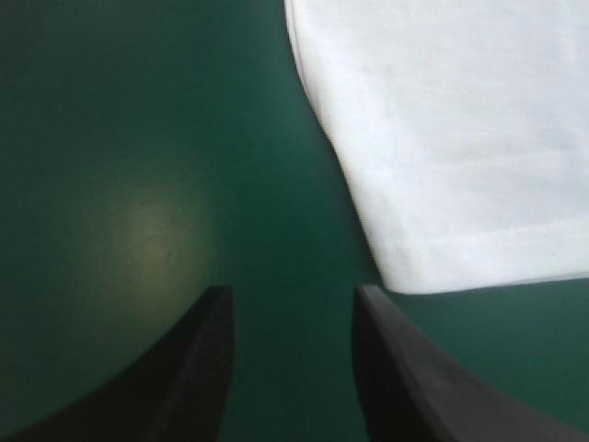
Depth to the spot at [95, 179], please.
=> It's about 20.1 centimetres away.
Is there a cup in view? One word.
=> No
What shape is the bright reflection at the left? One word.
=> Oval
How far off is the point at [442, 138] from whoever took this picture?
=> 18.5 centimetres, roughly.
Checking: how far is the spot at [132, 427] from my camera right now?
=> Close to 6.0 centimetres.
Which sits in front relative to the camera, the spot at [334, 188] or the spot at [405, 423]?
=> The spot at [405, 423] is the nearer one.
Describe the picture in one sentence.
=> A piece of white fabric lies on a dark green surface, with two dark gripper fingers at the bottom edge.
